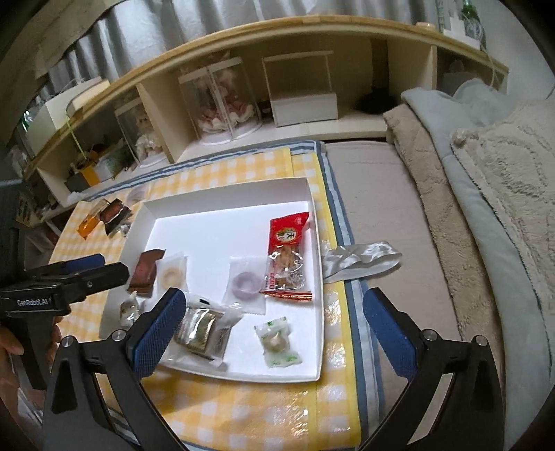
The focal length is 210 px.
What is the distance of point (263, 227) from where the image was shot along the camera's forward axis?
1.075 feet

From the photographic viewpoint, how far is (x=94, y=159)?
0.58 meters

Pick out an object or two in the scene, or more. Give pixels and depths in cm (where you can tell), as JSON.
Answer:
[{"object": "orange packet", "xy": [88, 222], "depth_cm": 40.7}, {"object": "yellow ring", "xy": [170, 275]}, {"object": "green-white sweet", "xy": [275, 341], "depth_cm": 20.9}, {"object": "silvery wrapper", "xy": [357, 260], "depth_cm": 26.7}, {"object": "white shallow box", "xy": [312, 374], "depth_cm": 19.3}, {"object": "purple ring", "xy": [244, 283]}]

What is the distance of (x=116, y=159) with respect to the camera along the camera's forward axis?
60.7cm

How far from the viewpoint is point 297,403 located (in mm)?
169

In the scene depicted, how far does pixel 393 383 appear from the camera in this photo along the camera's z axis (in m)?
0.17

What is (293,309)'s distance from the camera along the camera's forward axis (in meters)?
0.24

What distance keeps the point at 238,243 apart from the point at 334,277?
147 mm

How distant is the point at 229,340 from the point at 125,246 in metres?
0.24

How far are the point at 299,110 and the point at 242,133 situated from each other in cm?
15.9

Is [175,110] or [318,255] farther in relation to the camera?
[175,110]

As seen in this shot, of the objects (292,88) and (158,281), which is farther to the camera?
(292,88)

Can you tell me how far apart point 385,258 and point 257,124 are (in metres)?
0.48

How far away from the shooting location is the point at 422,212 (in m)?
0.31

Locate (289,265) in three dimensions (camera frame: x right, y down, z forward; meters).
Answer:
(0.020, 0.048, 0.260)

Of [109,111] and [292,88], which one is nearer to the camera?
[292,88]

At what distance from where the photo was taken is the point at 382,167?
390 mm

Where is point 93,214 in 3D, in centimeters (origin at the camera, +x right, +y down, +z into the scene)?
(-47.8, -3.3, 42.3)
